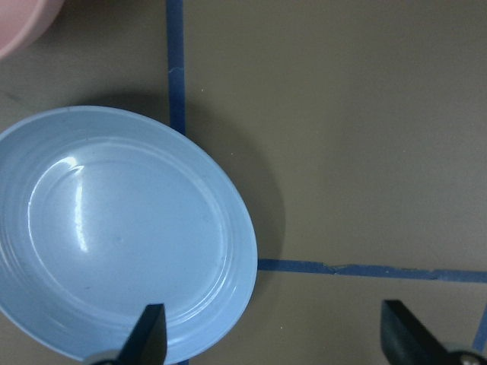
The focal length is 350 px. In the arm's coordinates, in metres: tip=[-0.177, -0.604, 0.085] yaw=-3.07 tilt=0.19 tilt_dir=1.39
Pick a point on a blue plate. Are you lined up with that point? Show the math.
Blue plate: pixel (122, 220)
Spot straight below the gripper: (268, 226)
Error right in the image: about -0.103 m
Error up in the image: about 0.006 m
Image right, in the arm's axes = (cos(yaw), sin(yaw)) = (cos(-3.07), sin(-3.07)) = (-0.997, -0.072)
Image up, in the arm's axes = (-sin(yaw), cos(yaw)) = (0.072, -0.997)
Move = error right * image right + error up * image up = -0.103 * (-0.997, -0.072) + 0.006 * (0.072, -0.997) = (0.103, 0.001) m
Target = tip + move = (-0.177, -0.604) + (0.103, 0.001) = (-0.074, -0.603) m
Distance to move = sqrt(0.103^2 + 0.001^2) = 0.103 m
Lined up (within 0.02 m)? 0.103 >= 0.02, so no
